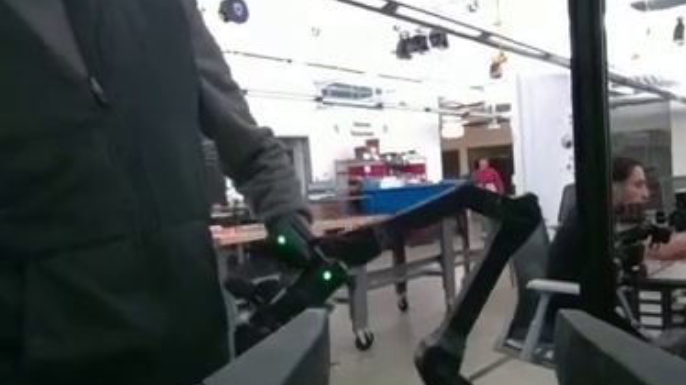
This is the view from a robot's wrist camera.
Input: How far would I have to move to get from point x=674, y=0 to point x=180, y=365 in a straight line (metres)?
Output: 5.271 metres
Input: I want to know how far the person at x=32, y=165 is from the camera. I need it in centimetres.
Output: 66.5 centimetres
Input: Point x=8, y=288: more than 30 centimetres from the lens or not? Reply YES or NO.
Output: YES
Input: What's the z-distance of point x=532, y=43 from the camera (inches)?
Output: 192.8 inches
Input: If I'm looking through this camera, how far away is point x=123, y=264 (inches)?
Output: 28.0 inches
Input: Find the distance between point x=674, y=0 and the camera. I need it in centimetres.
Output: 476.0 centimetres
